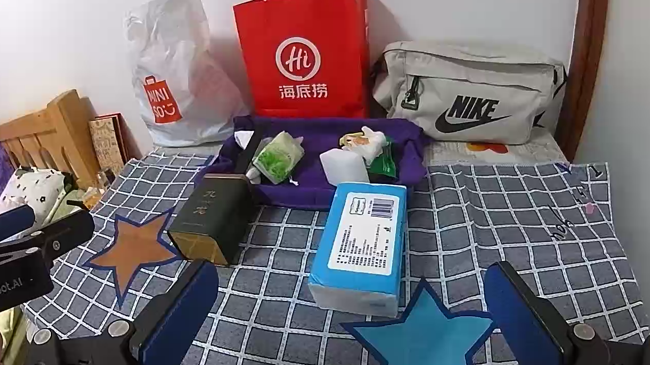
Using top-left origin pixel coordinates, which of the blue star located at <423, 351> or the blue tissue pack has the maximum vertical coordinate?
(A) the blue star
(B) the blue tissue pack
A
If you faced the camera, which of your ears, right or left, would be nearer to the blue star?
(A) right
(B) left
B
Which way should the blue star be pushed to move it toward the middle of the photo, right or left?
(A) right
(B) left
B
Should a planner that only sees the right half of the picture be able to grasp the beige Nike bag located at <466, 92>?
(A) no
(B) yes
B
Is the strip of image to the left of the beige Nike bag located at <466, 92> wider than the strip to its right?
(A) no
(B) yes
B
